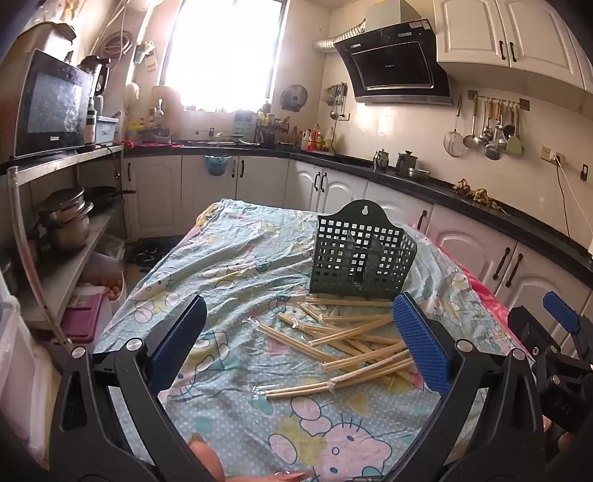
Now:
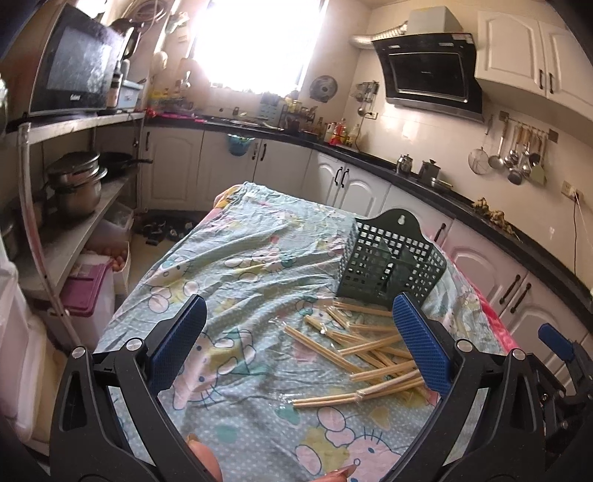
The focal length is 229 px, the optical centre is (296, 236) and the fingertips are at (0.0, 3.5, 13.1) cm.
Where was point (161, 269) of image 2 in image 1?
[145, 286]
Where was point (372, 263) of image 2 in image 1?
[340, 256]
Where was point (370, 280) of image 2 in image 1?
[341, 273]
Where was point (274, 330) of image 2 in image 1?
[247, 329]
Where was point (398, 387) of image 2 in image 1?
[376, 372]
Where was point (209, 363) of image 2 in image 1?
[187, 362]
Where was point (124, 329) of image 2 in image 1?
[114, 339]
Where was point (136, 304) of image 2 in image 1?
[124, 317]
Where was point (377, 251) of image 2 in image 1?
[343, 243]
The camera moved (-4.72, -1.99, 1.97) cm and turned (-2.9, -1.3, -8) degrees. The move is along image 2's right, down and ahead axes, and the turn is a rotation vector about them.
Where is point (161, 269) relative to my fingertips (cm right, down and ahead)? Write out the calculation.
In image 1: (145, 286)
Lens distortion: large, but it mostly cancels out here
Corrected for the turn = (145, 286) rotated by (2.9, 1.3, 8) degrees = (149, 253)
Disparity in y = 253 - 269 = -16 px
Pixels from centre = 253 - 236 = 17 px
Depth = (focal length * move down - pixels from centre * move ahead) / disparity = (229 * (-1.99) - 17 * 1.97) / (-16) = (-455.71 - 33.49) / (-16) = -489.2 / (-16) = 30.6 cm
Right of the camera ≈ -20.7 cm
Down from the camera ≈ 5.1 cm
From the fingertips = (right, down, depth) - fingertips = (-20.7, 5.1, 30.6) - (0.0, 3.5, 13.1) = (-20.7, 1.6, 17.5) cm
Between the fingers? no
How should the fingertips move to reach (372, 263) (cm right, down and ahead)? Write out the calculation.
In image 1: (340, 256)
Lens distortion: too large to triangulate
Depth by eye ≈ 34.4 cm
Right of the camera ≈ 12.0 cm
Down from the camera ≈ 4.2 cm
From the fingertips = (right, down, depth) - fingertips = (12.0, 4.2, 34.4) - (0.0, 3.5, 13.1) = (12.0, 0.7, 21.3) cm
Between the fingers? no
